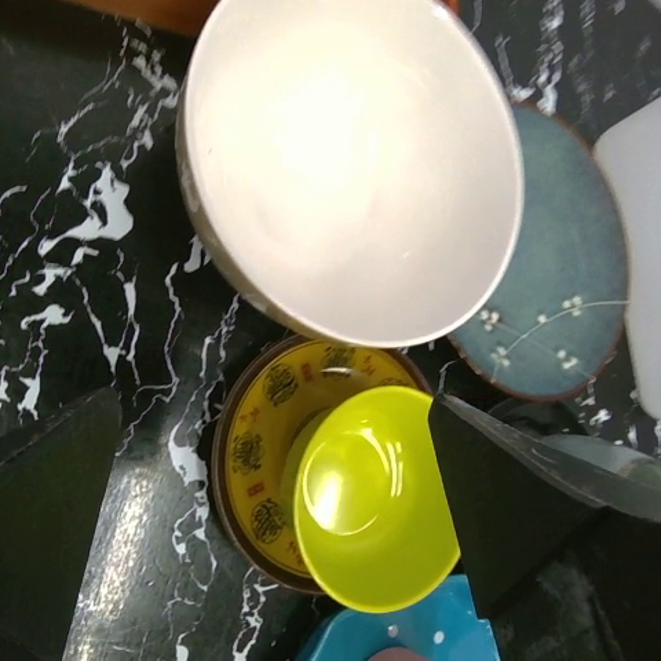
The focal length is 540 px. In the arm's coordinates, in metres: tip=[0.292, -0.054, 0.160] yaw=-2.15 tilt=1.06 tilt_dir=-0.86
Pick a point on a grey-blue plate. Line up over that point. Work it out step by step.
Grey-blue plate: pixel (547, 331)
Going straight down, the gripper lands at: (156, 403)
Gap right in the picture ≈ 0.283 m
Gap up in the picture ≈ 0.056 m
Picture right, in the arm's axes = (cos(yaw), sin(yaw)) = (cos(-2.15), sin(-2.15)) = (-0.547, -0.837)
Picture up, in the arm's axes = (-sin(yaw), cos(yaw)) = (0.837, -0.547)
Move = gap right · picture right + gap up · picture up = 0.283 · (-0.547, -0.837) + 0.056 · (0.837, -0.547) = (-0.108, -0.268) m
Target = tip + move = (0.292, -0.054) + (-0.108, -0.268) = (0.184, -0.322) m
Distance to move = √((-0.108)² + (-0.268)²) = 0.289 m
Lined up before moving (within 0.02 m)? 0.289 ≥ 0.02, so no
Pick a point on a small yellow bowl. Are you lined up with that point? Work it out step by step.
Small yellow bowl: pixel (375, 533)
Going straight down, the gripper lands at: (156, 403)
Gap right in the picture ≈ 0.124 m
Gap up in the picture ≈ -0.073 m
Picture right, in the arm's axes = (cos(yaw), sin(yaw)) = (cos(-2.15), sin(-2.15)) = (-0.547, -0.837)
Picture up, in the arm's axes = (-sin(yaw), cos(yaw)) = (0.837, -0.547)
Move = gap right · picture right + gap up · picture up = 0.124 · (-0.547, -0.837) + (-0.073) · (0.837, -0.547) = (-0.129, -0.064) m
Target = tip + move = (0.292, -0.054) + (-0.129, -0.064) = (0.163, -0.118) m
Distance to move = √((-0.129)² + (-0.064)²) = 0.144 m
Lined up (within 0.02 m)? 0.144 ≥ 0.02, so no
